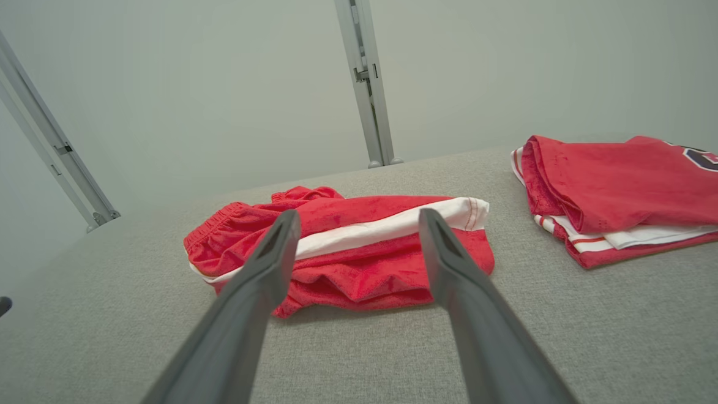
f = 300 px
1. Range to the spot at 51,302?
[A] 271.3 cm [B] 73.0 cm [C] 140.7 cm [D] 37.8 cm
[D]
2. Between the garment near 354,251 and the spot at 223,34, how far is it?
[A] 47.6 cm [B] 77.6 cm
[B]
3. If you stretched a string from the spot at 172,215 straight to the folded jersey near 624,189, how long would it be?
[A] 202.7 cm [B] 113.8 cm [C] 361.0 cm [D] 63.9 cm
[D]
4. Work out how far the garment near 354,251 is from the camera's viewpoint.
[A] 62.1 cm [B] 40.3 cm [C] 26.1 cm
[C]
